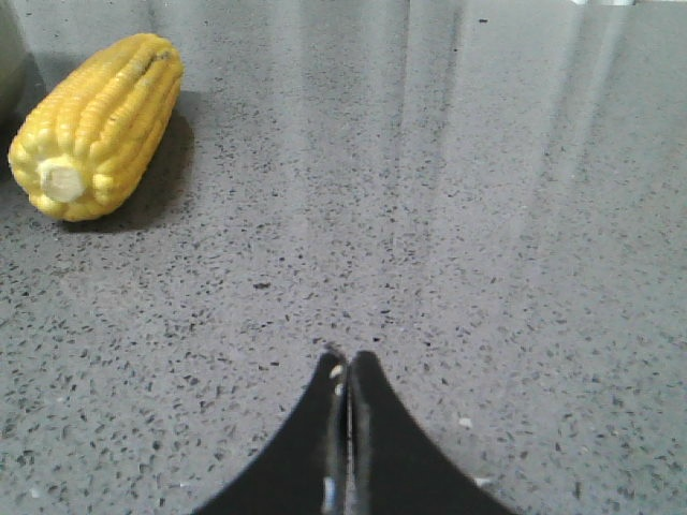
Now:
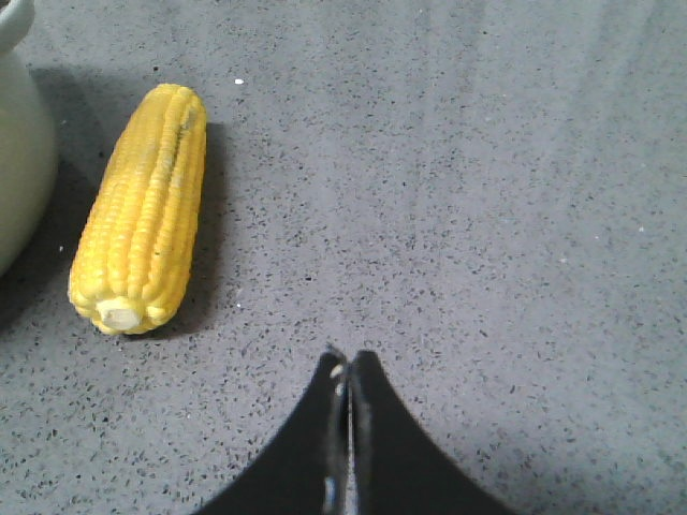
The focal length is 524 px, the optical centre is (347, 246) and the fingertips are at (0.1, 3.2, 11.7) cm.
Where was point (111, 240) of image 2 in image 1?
[64, 101]
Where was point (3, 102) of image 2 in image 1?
out of view
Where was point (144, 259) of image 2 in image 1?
[98, 119]
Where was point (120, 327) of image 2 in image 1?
[60, 198]
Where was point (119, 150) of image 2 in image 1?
[89, 58]
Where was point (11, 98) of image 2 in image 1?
out of view
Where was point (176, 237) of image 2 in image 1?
[136, 120]
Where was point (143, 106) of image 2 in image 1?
[120, 40]
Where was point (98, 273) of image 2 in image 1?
[44, 123]
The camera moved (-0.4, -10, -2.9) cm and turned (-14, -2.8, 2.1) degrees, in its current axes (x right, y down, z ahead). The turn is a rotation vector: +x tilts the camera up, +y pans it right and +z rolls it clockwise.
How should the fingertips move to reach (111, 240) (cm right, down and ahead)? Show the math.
Match in image 1: (64, 101)
Lens distortion: small
With the camera's turn undone = (64, 101) rotated by (14, 2.8, -2.1) degrees = (62, -32)
Shift in y = -32 - 240 = -272 px
Pixels from centre = -32 - 246 = -278 px
Depth = (focal length · move down - pixels from centre · move ahead) / shift = (524 · (-10) - (-278) · (-2.9)) / (-272) = (-5240 - 806.2) / (-272) = -6046.2 / (-272) = 22.2 cm
Right of the camera = (x - centre x) · depth / focal length = (111 - 347) · 22.2 / 524 = -10.0 cm
Down from the camera = (y - centre y) · depth / focal length = (240 - 246) · 22.2 / 524 = -0.3 cm
Offset = (right, down, depth) - fingertips = (-10.0, -0.3, 22.2) - (0.1, 3.2, 11.7) = (-10.1, -3.5, 10.5) cm
If I closed now, would that point be between the fingertips? no
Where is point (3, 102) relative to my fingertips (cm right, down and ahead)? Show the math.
Match in image 1: out of view, so can't triangulate
Estimated depth ≈ 24.6 cm
Right of the camera ≈ -16.0 cm
Down from the camera ≈ -6.7 cm
Offset = (right, down, depth) - fingertips = (-16.0, -6.7, 24.6) - (0.1, 3.2, 11.7) = (-16.1, -9.9, 12.9) cm
If I closed now, would that point be between the fingertips? no
